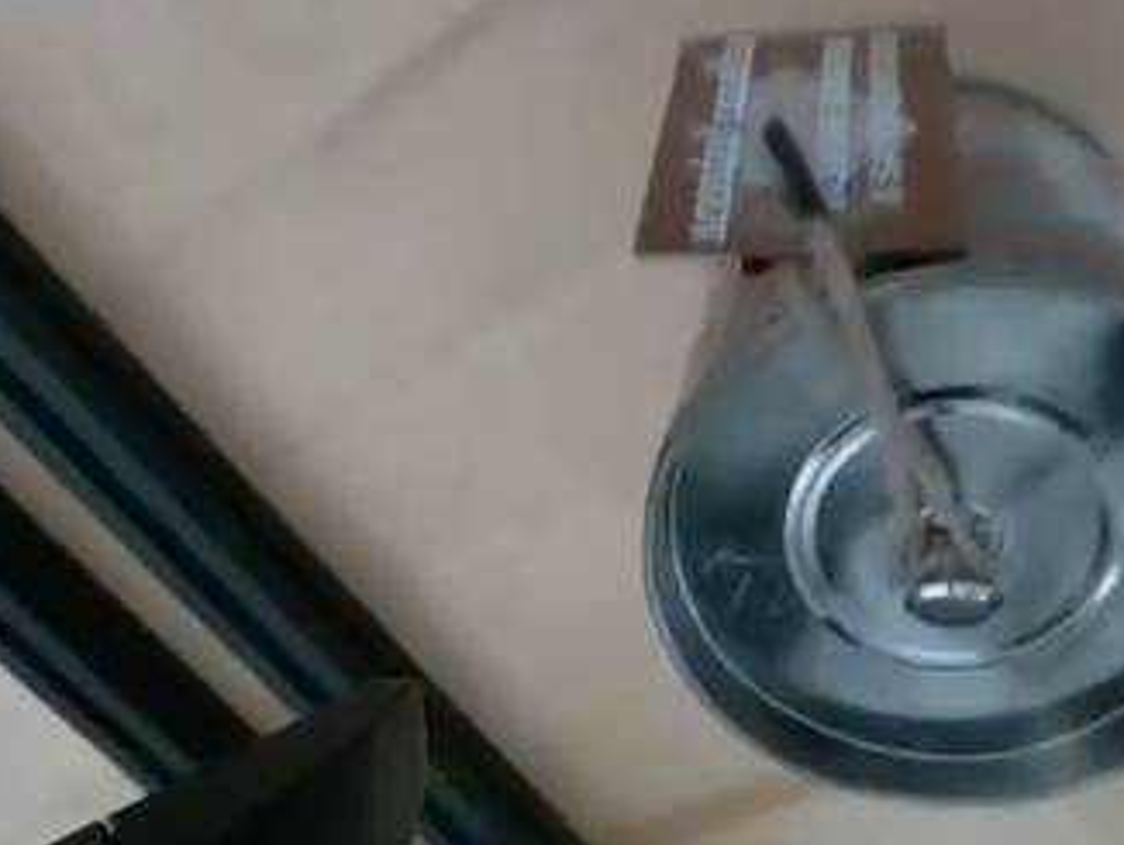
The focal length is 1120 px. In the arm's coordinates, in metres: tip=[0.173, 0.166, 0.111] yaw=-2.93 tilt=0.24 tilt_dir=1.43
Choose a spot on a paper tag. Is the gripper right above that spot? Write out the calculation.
Paper tag: at (805, 132)
Going straight down, the gripper lands at: (814, 530)
Offset right in the image ≈ -0.003 m
Offset up in the image ≈ 0.044 m
Image right, in the arm's axes = (cos(yaw), sin(yaw)) = (cos(-2.93), sin(-2.93)) = (-0.978, -0.210)
Image up, in the arm's axes = (-sin(yaw), cos(yaw)) = (0.210, -0.978)
Move = offset right × image right + offset up × image up = -0.003 × (-0.978, -0.210) + 0.044 × (0.210, -0.978) = (0.012, -0.042) m
Goal = tip + move = (0.173, 0.166) + (0.012, -0.042) = (0.185, 0.124) m
Length of the move = √(0.012² + (-0.042)²) = 0.044 m
Lined up (within 0.02 m)? 0.044 ≥ 0.02, so no
